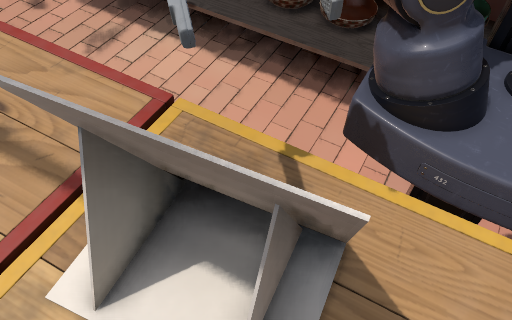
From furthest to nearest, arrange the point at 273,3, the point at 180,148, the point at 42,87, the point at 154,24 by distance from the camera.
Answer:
1. the point at 154,24
2. the point at 273,3
3. the point at 42,87
4. the point at 180,148

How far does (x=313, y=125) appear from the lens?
5.931 ft

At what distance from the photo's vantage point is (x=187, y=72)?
1986mm

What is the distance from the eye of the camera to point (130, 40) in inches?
83.40

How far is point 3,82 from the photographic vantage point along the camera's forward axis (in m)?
0.270

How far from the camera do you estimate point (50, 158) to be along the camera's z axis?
0.587m

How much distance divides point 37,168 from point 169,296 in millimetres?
257

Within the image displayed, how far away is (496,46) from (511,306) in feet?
1.420

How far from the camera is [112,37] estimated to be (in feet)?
6.996

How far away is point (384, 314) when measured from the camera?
1.546 ft

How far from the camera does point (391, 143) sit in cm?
61.1

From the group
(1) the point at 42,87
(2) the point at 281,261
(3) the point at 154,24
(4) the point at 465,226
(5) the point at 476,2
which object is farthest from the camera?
(3) the point at 154,24

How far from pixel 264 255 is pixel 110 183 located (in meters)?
0.163

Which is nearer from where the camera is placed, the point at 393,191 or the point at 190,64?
the point at 393,191

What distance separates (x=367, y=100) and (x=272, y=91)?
132.8 cm

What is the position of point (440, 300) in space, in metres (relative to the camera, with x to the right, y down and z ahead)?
(0.202, 0.154, 0.484)

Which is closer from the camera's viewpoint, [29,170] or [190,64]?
[29,170]

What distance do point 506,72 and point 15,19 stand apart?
7.380ft

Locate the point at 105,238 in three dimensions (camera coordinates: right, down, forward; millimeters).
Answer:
(-144, 75, 422)

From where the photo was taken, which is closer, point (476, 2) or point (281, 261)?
point (281, 261)

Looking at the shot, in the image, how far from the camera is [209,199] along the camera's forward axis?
0.552 meters

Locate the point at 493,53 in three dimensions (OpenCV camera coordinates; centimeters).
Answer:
(38.1, -17.1, 70.9)

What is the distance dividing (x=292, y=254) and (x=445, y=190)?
24.1cm
